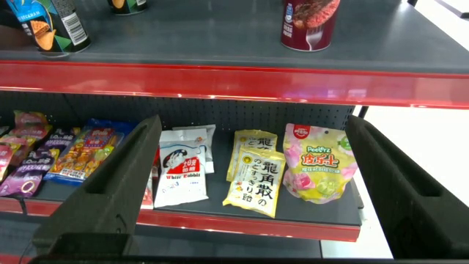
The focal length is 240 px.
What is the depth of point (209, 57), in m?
0.297
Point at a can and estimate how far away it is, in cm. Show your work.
Position in the image: (310, 15)
Edge pixels: (284, 21), (333, 26)
Size in the image = √((333 − 284)² + (26 − 21)²) = 49 px
Real size ≈ 5.8 cm
Distance from the camera = focal length × real size / size in the image = 240 × 5.8 / 49 = 28.4 cm
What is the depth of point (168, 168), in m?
0.654
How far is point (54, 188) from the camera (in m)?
0.662
